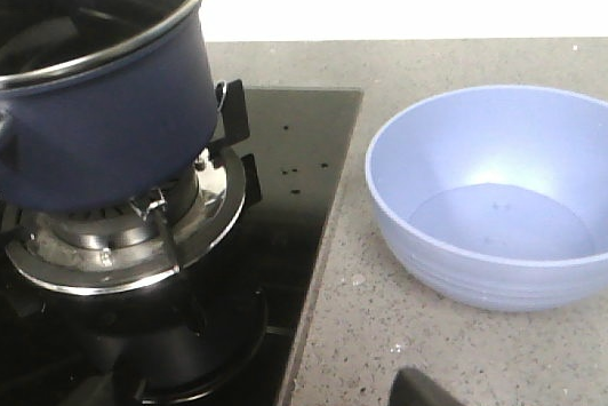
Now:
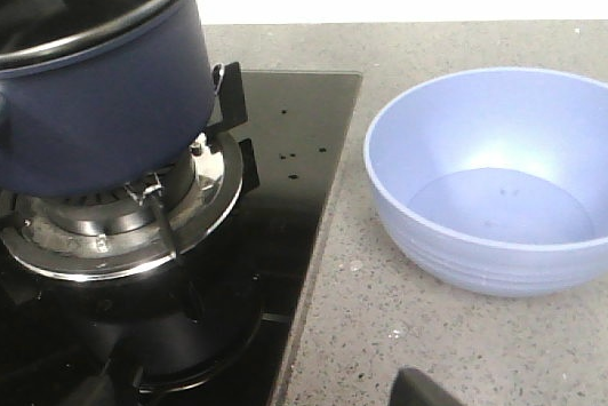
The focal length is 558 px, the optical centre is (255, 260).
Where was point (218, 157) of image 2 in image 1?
[221, 172]
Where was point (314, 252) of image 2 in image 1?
[316, 266]
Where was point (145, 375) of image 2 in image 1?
[148, 387]
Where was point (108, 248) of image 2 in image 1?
[111, 262]
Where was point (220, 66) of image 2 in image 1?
[222, 84]
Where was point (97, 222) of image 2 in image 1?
[101, 236]
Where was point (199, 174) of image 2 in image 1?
[202, 189]
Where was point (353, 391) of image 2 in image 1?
[355, 405]
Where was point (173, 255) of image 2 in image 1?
[176, 269]
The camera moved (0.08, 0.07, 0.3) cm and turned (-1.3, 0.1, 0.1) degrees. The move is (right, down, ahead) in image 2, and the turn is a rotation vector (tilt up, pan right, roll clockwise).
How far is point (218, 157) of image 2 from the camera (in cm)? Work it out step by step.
In image 1: (221, 172)
Lens distortion: small
Without the rotation = (221, 172) rotated by (1.3, -0.1, -0.1) degrees = (220, 159)
Parallax in x = 220 − 218 = 2 px, too small to triangulate
Depth by eye ≈ 41.3 cm
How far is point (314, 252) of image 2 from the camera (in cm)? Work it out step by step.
In image 1: (316, 266)
Lens distortion: small
Without the rotation = (316, 266) rotated by (1.3, -0.1, -0.1) degrees = (315, 253)
Parallax in x = 315 − 314 = 1 px, too small to triangulate
Depth by eye ≈ 35.5 cm
